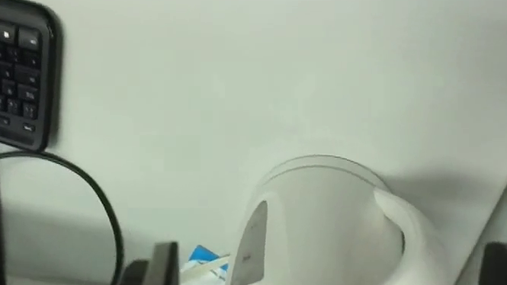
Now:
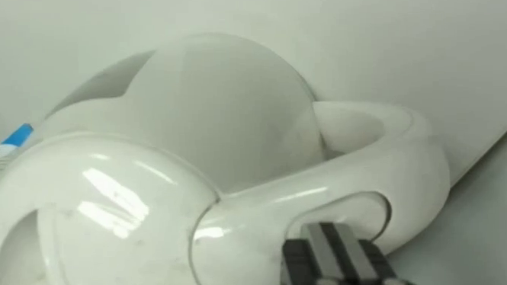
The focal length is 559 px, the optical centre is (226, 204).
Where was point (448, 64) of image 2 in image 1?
[460, 125]
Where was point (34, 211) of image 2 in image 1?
out of view
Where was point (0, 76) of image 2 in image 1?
[173, 222]
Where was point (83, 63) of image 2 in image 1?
[220, 200]
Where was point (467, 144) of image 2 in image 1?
[496, 170]
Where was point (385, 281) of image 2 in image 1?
on the gripper
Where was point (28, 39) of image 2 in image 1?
[182, 196]
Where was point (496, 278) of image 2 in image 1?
out of view
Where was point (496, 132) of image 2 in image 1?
out of view
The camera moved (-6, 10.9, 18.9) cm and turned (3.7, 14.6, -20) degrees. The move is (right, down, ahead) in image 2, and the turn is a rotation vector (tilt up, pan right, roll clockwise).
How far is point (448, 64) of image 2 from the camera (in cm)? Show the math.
Match in image 1: (460, 125)
Lens distortion: small
Corrected for the turn = (460, 125) rotated by (-3.7, -14.6, 20) degrees = (313, 220)
Shift in y = 220 - 64 = 156 px
Pixels from centre = 220 - 204 = 16 px
Depth = (focal length * move down - pixels from centre * move ahead) / shift = (559 * 10.9 - 16 * 18.9) / 156 = (6093.1 - 302.4) / 156 = 5790.7 / 156 = 37.1 cm
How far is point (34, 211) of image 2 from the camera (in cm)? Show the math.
Match in image 1: out of view, so can't triangulate
Depth by eye ≈ 19.2 cm
